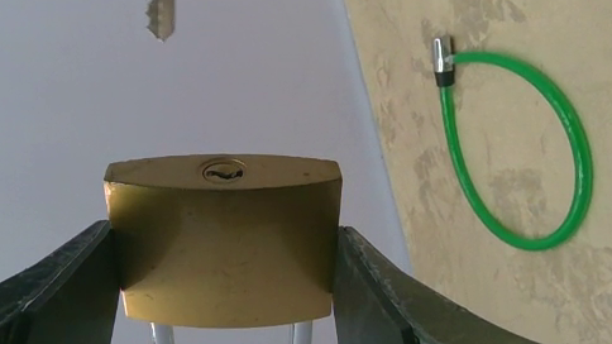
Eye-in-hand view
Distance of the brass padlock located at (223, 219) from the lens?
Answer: 5 in
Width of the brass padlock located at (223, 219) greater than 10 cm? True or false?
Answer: false
